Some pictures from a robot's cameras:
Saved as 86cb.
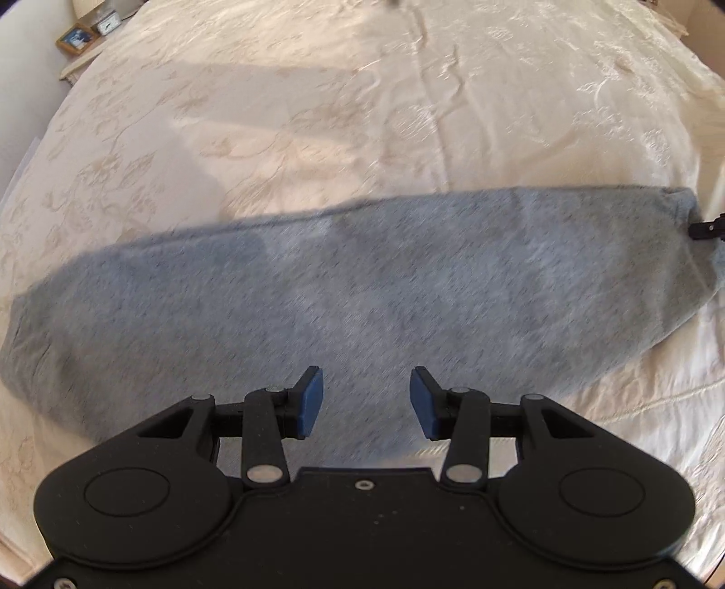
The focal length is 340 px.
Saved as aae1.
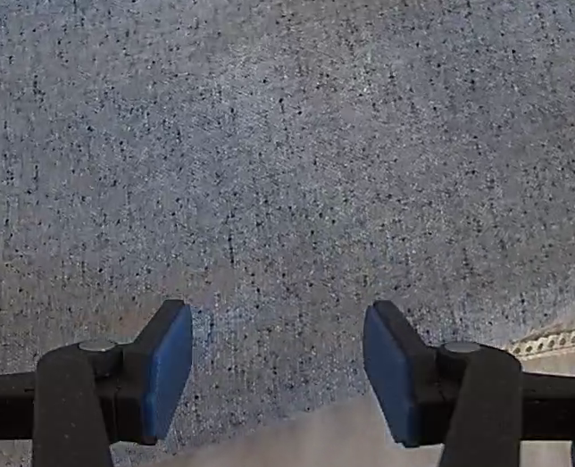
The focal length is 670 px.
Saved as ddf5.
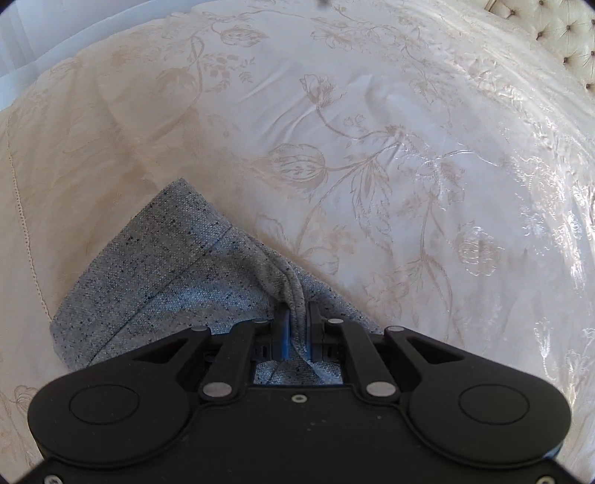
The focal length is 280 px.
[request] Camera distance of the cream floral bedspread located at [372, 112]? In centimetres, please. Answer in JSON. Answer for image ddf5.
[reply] {"estimate_cm": 24.6}
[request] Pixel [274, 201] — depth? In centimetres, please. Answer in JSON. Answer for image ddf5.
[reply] {"estimate_cm": 19.1}
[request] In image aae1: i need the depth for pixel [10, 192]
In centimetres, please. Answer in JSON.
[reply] {"estimate_cm": 25.1}
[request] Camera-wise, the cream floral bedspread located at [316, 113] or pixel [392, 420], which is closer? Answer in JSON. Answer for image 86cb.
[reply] {"estimate": "pixel [392, 420]"}
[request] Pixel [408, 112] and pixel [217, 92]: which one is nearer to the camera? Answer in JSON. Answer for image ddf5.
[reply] {"estimate": "pixel [217, 92]"}
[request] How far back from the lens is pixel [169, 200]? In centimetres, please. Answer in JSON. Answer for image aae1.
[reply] {"estimate_cm": 23.8}
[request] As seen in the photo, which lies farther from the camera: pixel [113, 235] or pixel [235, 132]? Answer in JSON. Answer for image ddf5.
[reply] {"estimate": "pixel [235, 132]"}
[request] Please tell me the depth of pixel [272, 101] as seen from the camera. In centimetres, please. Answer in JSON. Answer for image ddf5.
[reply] {"estimate_cm": 22.6}
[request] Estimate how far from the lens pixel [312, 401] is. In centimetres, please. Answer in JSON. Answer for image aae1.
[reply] {"estimate_cm": 22.9}
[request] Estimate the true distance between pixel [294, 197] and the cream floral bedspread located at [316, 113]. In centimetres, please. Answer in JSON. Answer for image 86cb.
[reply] {"estimate_cm": 12.4}
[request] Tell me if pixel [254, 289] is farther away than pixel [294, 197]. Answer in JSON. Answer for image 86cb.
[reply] {"estimate": false}
